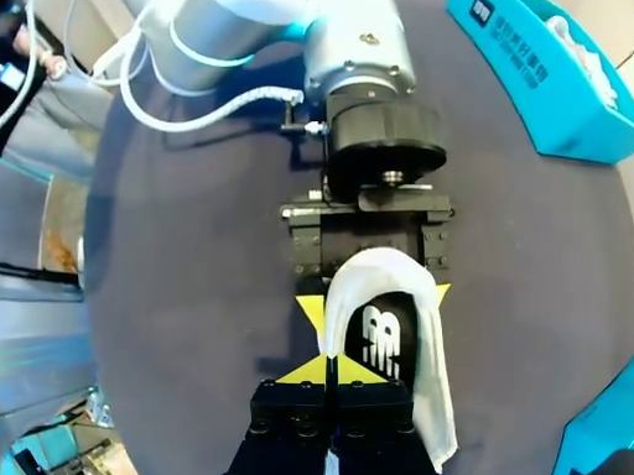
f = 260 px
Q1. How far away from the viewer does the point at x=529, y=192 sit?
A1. 241 millimetres

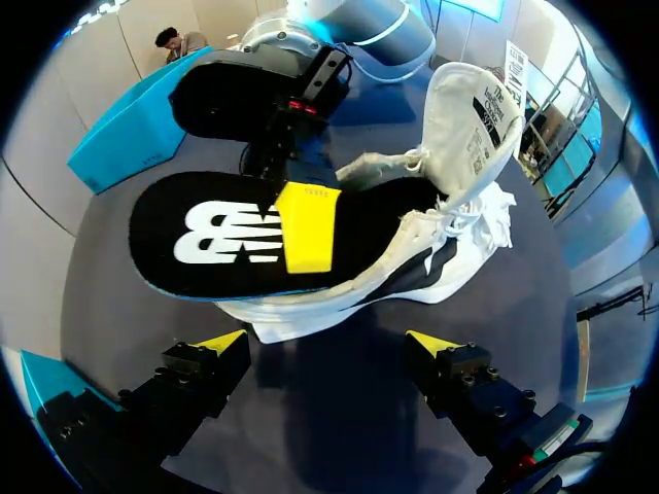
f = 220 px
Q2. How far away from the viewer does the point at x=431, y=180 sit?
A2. 122 millimetres

